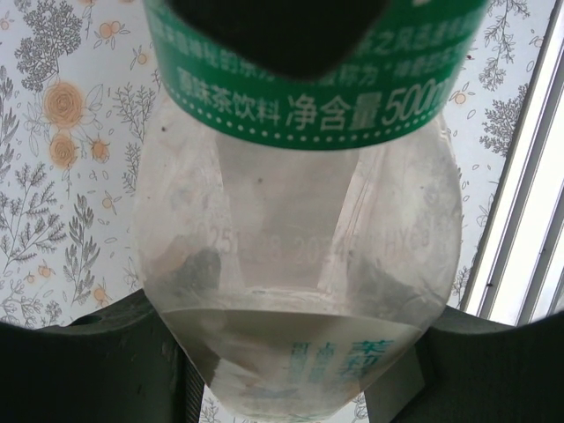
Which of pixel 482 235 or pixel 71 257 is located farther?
pixel 71 257

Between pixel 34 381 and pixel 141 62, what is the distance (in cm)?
31.1

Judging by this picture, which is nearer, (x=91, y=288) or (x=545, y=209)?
(x=545, y=209)

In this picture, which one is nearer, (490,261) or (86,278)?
(490,261)

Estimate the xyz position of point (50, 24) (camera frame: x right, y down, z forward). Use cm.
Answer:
(-20.5, -16.9, 30.8)

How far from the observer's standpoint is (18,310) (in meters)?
0.348

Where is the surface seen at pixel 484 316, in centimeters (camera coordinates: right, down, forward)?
(16.6, 8.5, 27.7)

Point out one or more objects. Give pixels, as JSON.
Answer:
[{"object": "green-labelled bottle", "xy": [300, 246]}]

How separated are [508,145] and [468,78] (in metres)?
0.059

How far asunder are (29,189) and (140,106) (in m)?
0.141

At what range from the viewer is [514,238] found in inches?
10.49

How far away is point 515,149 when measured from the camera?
0.259 m

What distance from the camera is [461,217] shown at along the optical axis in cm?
27.2

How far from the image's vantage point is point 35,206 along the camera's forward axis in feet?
1.086

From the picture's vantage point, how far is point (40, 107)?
31.9 centimetres

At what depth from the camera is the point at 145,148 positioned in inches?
12.03

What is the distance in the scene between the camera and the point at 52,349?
44 millimetres

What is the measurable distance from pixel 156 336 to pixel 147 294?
0.043ft
